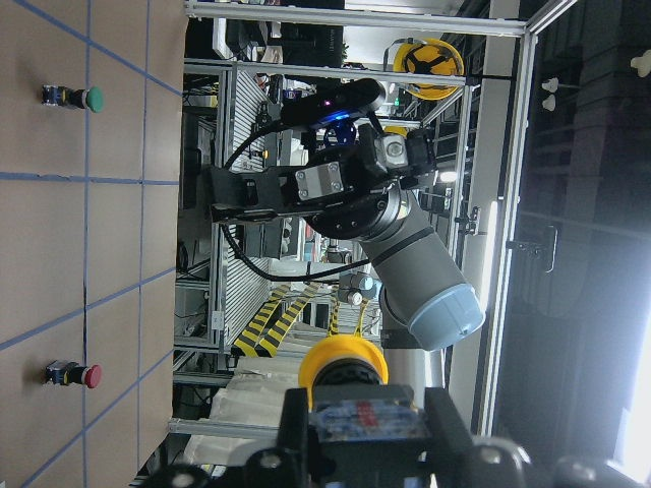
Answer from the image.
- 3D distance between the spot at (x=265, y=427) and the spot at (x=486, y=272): 83.9cm
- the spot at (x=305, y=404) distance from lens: 14.5cm
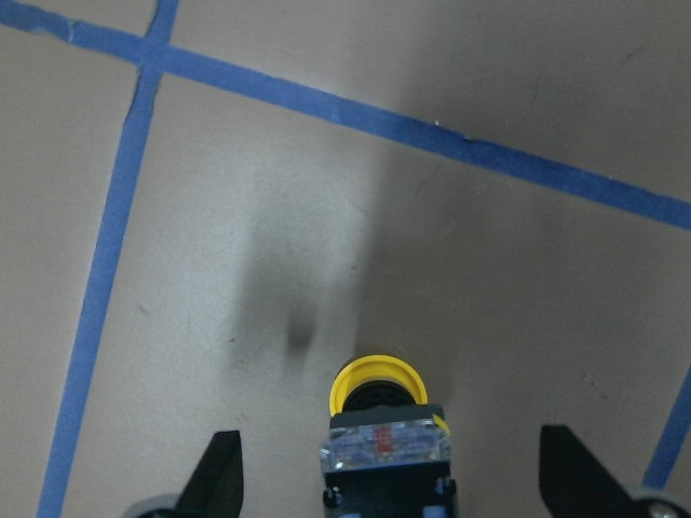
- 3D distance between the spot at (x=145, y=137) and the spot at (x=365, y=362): 12.1cm
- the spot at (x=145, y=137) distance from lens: 19.0cm
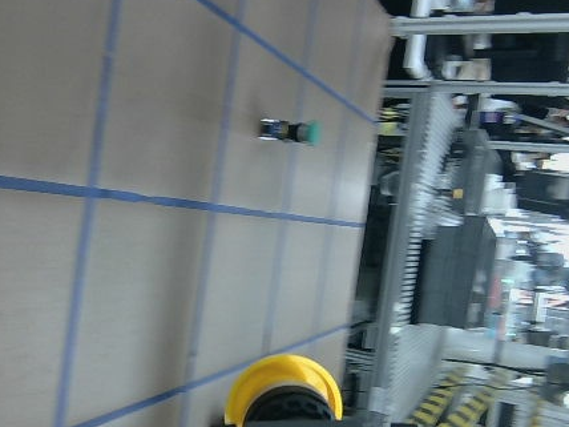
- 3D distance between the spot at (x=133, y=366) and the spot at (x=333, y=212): 65.7cm
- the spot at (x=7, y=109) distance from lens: 49.5cm
